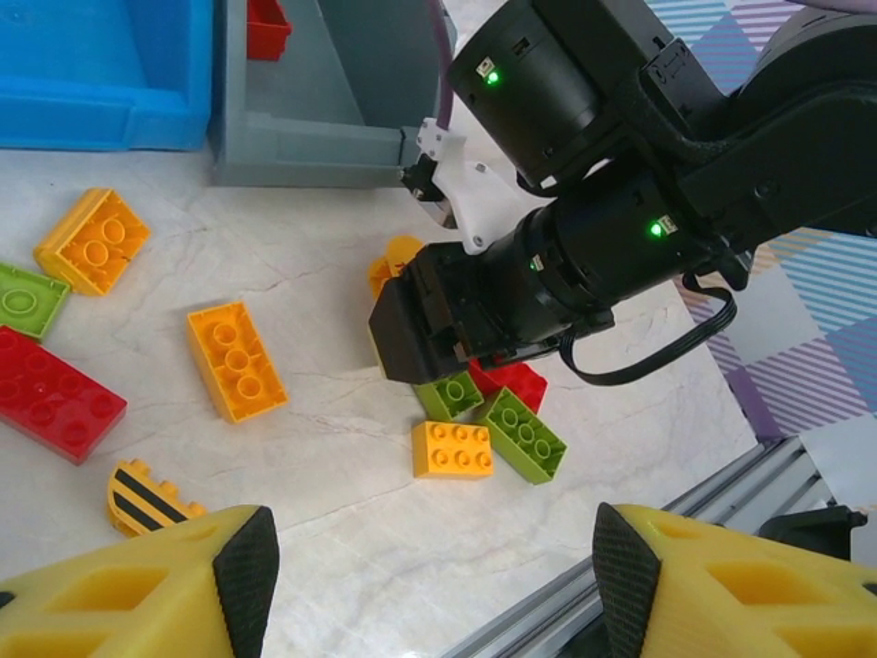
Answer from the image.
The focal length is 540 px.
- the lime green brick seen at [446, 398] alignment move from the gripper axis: 1 centimetre to the right, 12 centimetres down.
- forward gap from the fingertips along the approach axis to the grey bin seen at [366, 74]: 41 centimetres.
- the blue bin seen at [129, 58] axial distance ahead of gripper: 33 centimetres.
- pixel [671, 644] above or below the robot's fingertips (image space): Below.
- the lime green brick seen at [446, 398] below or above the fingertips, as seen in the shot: Above.
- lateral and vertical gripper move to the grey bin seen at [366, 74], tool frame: The gripper should go 5 centimetres left and 7 centimetres up.
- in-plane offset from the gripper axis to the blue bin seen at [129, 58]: Shift 20 centimetres left and 8 centimetres up.
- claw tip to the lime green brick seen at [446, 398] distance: 25 centimetres.
